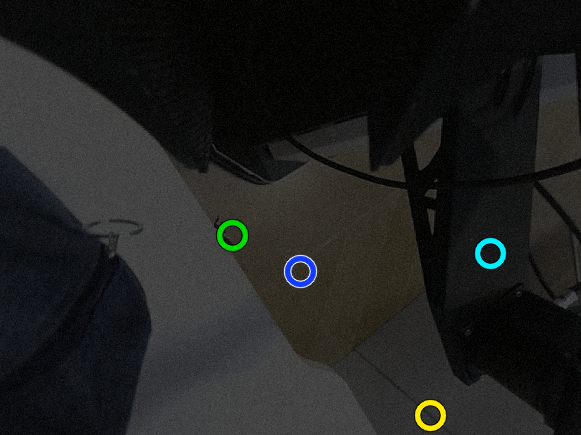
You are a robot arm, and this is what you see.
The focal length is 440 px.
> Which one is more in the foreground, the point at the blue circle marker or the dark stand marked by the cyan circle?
the dark stand marked by the cyan circle
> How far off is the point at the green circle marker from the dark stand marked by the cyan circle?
737 millimeters
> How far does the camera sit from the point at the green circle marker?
1125 millimeters
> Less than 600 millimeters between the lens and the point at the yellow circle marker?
no
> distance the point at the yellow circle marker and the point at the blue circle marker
492 millimeters
